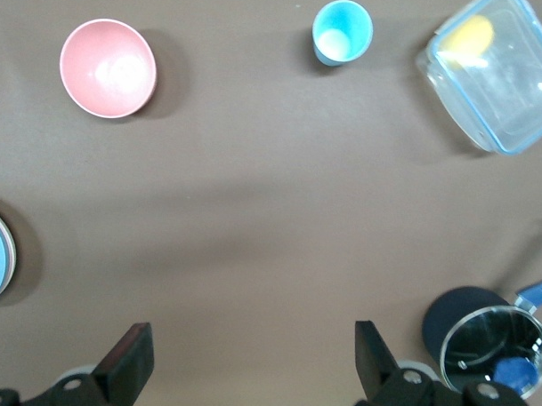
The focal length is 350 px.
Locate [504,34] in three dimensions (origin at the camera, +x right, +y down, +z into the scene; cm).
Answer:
(32.7, -23.7, 47.1)

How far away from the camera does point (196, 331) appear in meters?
0.617

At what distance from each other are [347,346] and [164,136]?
482 mm

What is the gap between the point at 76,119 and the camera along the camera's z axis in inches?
21.83

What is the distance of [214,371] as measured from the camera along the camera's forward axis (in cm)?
63.1

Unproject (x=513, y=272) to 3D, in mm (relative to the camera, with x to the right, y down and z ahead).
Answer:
(417, 120, 579)

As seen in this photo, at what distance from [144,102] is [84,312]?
0.390 metres

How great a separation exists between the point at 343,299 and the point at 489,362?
0.256 meters

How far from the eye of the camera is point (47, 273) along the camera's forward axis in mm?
606

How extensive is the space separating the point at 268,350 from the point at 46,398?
56.3 cm

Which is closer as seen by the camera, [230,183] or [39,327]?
[230,183]

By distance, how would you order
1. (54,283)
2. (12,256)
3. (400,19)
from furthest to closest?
1. (54,283)
2. (12,256)
3. (400,19)

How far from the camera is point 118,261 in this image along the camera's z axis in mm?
597

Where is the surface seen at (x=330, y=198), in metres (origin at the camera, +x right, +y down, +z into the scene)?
(0.098, -0.007, 0.565)

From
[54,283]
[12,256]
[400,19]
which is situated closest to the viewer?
[400,19]

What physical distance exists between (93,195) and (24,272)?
0.635 feet

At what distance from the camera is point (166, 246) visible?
0.588m

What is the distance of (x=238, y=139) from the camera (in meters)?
0.552

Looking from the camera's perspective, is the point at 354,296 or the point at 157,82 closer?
the point at 157,82

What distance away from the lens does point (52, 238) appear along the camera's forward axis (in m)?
0.593

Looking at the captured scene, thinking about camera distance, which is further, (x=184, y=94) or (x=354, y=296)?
(x=354, y=296)

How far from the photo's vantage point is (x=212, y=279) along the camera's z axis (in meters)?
0.596

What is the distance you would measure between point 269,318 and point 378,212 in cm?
26.4
